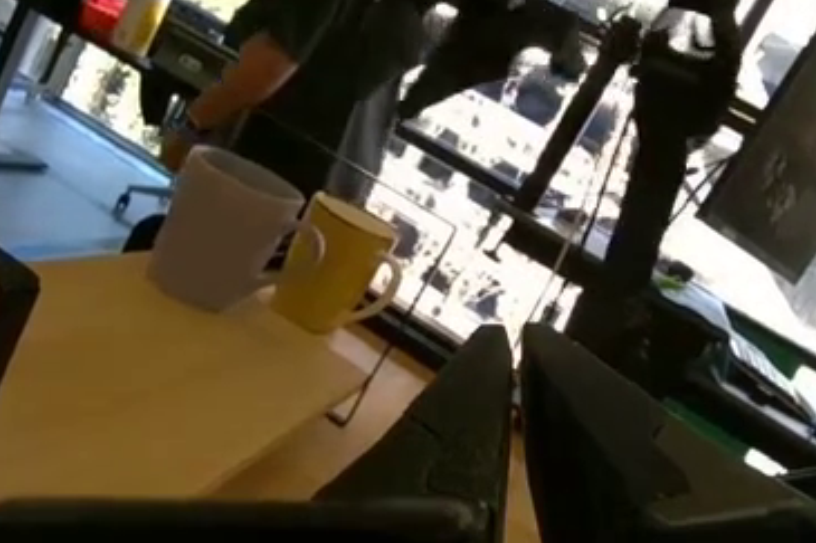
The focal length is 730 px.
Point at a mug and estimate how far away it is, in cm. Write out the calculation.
Location: (325, 280)
Edges: (292, 251), (395, 295)
Size in the image = sqrt((395 - 292)^2 + (295 - 251)^2) = 112 px
True size: about 10.8 cm
Depth = focal length * true size / size in the image = 730 * 10.8 / 112 = 70.4 cm
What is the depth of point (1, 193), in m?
2.534
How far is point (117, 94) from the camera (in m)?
3.448
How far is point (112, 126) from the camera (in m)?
3.487
